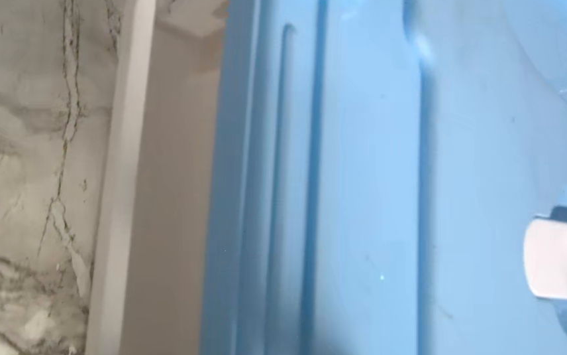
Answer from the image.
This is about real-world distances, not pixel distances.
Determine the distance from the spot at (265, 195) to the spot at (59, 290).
Approximately 18.2 centimeters.
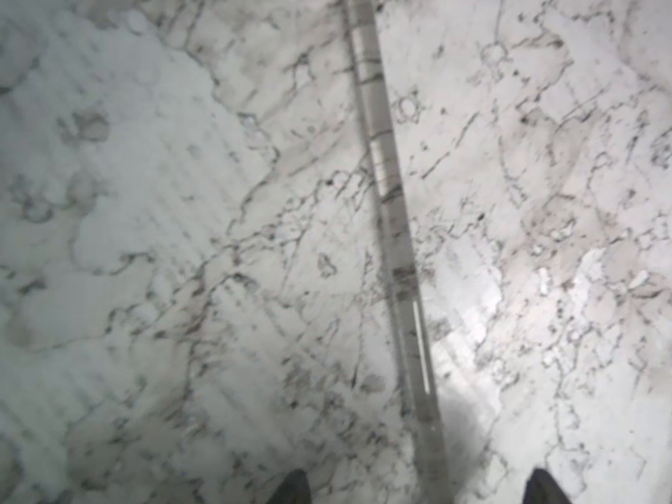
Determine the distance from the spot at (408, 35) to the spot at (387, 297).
Approximately 5.9 centimeters.
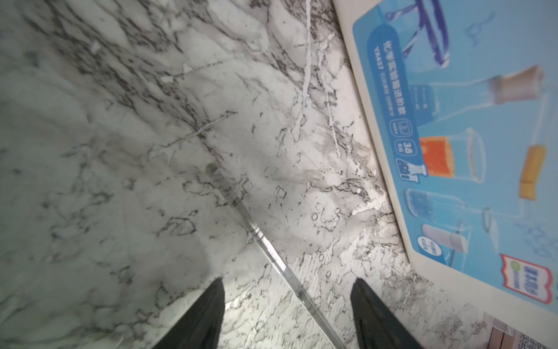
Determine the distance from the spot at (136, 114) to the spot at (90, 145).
Approximately 2.0 centimeters.
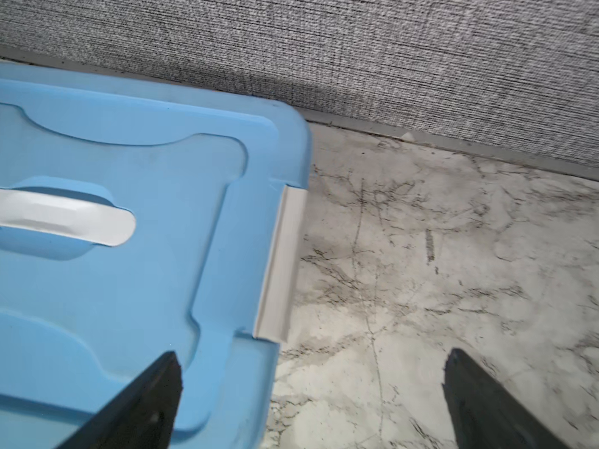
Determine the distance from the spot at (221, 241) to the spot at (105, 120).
Approximately 13.9 centimeters.
